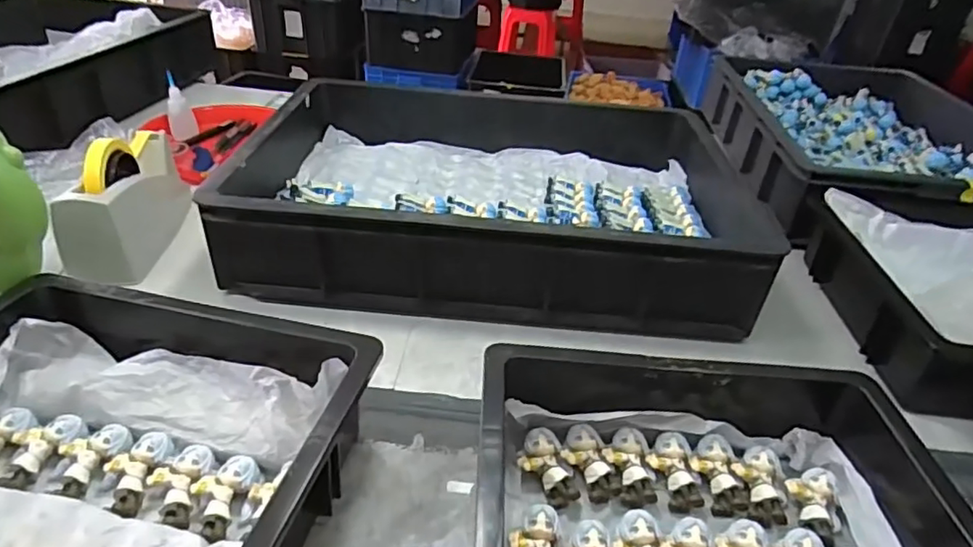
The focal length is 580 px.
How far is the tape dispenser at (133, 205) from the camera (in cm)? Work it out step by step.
Edge pixels: (136, 131), (136, 285)
True size ≈ 17.5 cm
Size in pixels = 285 − 131 = 154 px
Depth = focal length × true size ÷ size in pixels = 580 × 17.5 ÷ 154 = 65.9 cm
